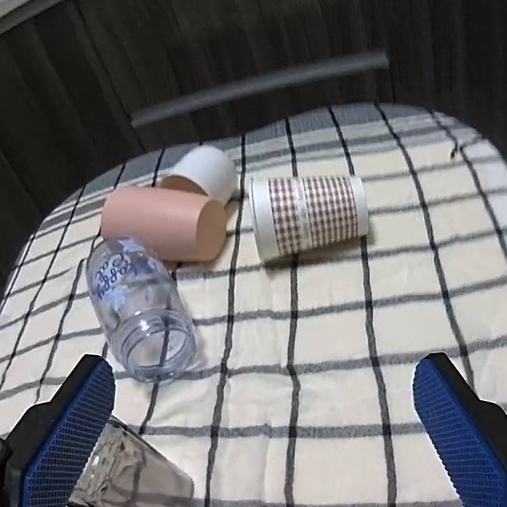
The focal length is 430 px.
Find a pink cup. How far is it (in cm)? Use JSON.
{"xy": [166, 225], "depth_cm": 37.0}
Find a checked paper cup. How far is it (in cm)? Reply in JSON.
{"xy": [310, 217], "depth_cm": 33.7}
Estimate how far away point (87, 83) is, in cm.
85.9
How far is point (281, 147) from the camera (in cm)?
51.6
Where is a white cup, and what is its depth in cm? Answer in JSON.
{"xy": [205, 174], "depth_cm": 40.8}
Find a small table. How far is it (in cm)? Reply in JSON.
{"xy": [398, 322], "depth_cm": 29.4}
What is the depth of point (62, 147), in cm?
96.9
